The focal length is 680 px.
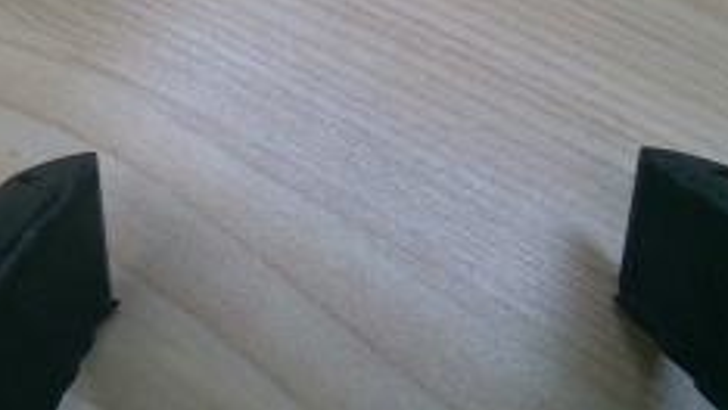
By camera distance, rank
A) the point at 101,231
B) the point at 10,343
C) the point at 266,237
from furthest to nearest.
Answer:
the point at 266,237, the point at 101,231, the point at 10,343

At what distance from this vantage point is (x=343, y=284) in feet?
0.341

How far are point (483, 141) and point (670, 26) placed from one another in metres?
0.046

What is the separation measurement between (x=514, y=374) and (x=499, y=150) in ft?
0.119

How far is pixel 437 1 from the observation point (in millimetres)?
128

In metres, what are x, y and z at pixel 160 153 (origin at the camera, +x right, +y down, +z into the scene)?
(-0.034, -0.009, 0.110)

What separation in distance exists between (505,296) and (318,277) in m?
0.028

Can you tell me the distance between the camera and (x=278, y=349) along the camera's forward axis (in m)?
0.099

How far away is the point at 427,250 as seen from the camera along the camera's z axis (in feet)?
0.352

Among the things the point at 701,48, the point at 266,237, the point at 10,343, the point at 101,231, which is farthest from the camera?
the point at 701,48

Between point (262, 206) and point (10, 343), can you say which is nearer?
point (10, 343)

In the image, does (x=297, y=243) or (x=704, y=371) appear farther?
(x=297, y=243)

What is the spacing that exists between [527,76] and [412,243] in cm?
3.9

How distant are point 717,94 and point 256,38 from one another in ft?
0.272

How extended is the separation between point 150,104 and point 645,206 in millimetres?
79

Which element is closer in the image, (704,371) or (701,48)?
(704,371)

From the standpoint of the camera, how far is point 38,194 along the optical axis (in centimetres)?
7.3

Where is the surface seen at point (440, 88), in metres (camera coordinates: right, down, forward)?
(0.013, -0.021, 0.120)

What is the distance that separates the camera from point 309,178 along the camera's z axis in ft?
0.363

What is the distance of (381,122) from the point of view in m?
0.116

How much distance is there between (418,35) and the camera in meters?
0.124

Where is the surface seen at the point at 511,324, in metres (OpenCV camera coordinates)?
(0.021, 0.017, 0.104)

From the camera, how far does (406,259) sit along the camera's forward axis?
0.106 meters
